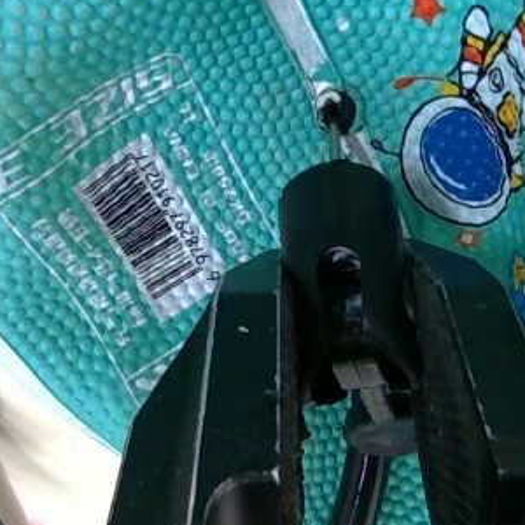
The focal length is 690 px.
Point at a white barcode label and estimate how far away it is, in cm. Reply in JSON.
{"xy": [133, 198], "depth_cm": 10.8}
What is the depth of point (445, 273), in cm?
8.3
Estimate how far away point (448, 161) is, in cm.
11.3
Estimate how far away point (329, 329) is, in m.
0.084
